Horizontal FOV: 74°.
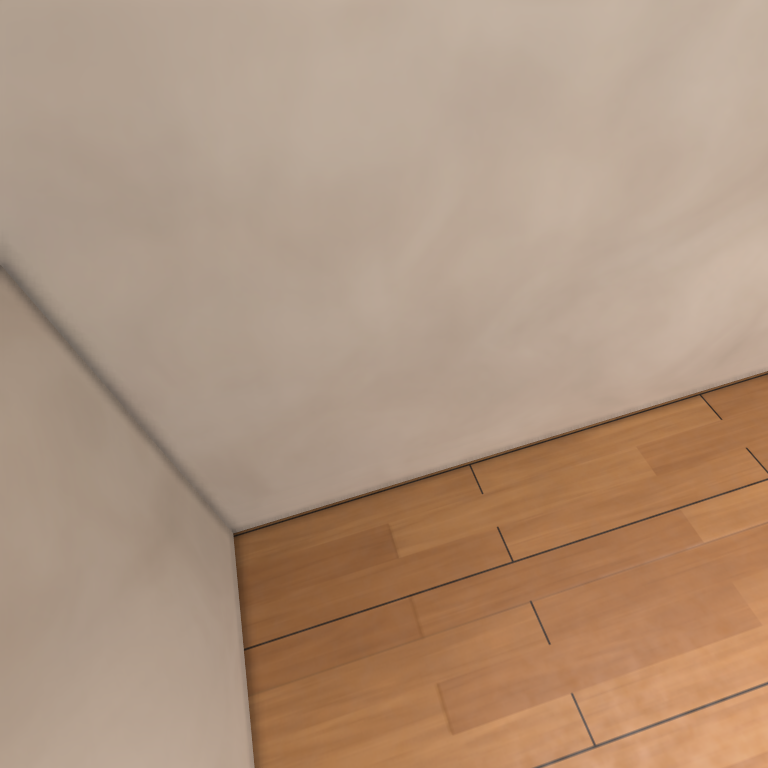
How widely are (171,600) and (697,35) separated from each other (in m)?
1.472

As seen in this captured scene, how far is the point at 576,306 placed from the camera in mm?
1306

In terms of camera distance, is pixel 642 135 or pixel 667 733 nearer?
pixel 642 135

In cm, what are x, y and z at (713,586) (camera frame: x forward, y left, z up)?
(145.9, -95.0, -58.4)

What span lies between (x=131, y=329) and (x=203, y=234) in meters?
0.259

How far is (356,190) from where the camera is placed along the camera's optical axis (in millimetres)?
898

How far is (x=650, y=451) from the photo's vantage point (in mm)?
1742

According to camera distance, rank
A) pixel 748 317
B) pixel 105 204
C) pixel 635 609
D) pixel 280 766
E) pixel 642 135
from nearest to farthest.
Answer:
pixel 105 204 < pixel 642 135 < pixel 280 766 < pixel 635 609 < pixel 748 317

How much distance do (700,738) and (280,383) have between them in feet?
4.442

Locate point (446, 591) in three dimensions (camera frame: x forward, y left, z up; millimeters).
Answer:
(1526, -188, -626)

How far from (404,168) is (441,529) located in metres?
1.149

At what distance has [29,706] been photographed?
0.625m

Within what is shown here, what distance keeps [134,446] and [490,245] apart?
2.951 ft

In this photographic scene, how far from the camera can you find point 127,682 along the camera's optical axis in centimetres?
84.8

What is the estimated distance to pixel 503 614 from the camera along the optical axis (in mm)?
1470

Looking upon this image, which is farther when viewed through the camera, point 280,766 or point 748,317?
point 748,317

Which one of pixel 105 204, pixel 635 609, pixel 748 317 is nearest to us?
pixel 105 204

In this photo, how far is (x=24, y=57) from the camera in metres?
0.639

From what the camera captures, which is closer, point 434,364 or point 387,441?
point 434,364

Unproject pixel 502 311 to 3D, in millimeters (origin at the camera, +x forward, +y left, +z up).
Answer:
(1243, -291, 178)

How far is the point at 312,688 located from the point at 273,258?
117.0 cm

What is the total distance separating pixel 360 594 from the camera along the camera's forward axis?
1.546 meters

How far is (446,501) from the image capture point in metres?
1.705
